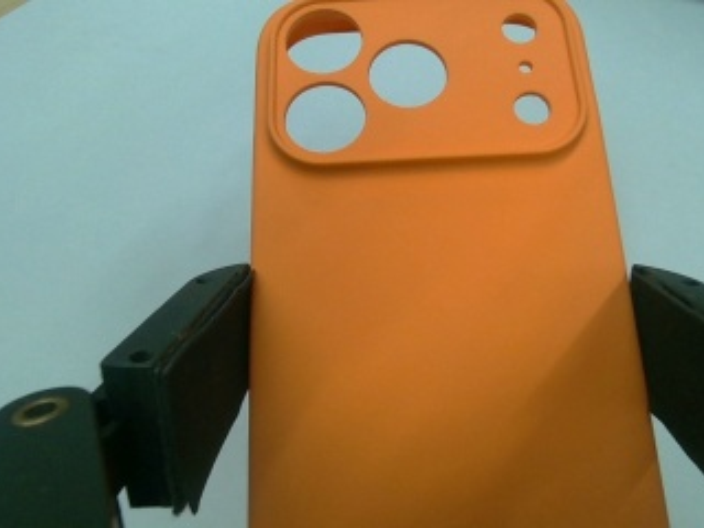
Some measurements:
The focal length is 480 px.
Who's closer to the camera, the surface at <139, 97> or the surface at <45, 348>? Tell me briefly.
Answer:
The surface at <45, 348>.
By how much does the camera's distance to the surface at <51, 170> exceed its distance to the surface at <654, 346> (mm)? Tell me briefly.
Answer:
The gap is 174mm.
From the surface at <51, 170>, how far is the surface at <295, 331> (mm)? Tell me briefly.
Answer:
roughly 226mm
